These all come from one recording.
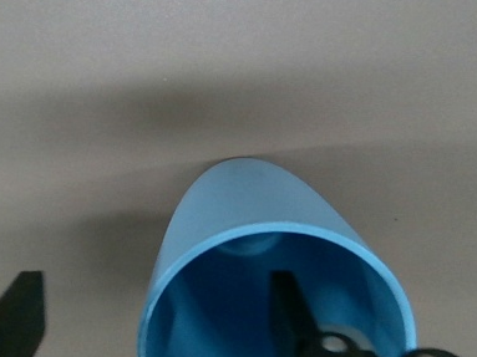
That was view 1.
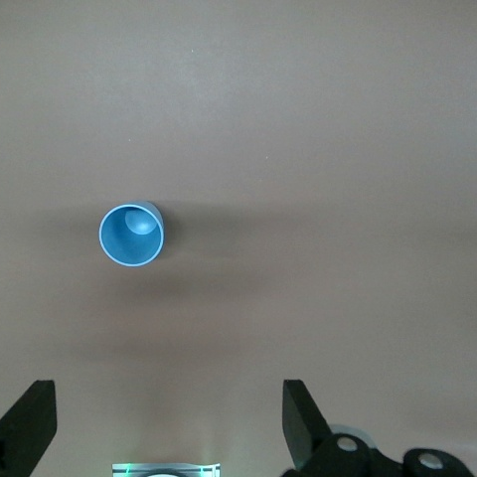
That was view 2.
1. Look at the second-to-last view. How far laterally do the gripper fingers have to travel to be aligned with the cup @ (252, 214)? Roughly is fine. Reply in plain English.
Best guess: 0.03 m to the right.
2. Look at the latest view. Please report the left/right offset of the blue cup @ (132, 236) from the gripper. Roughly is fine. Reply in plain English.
About 0.08 m to the left, I think.
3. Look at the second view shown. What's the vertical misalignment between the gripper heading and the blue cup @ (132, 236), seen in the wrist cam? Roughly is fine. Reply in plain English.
0.04 m up.
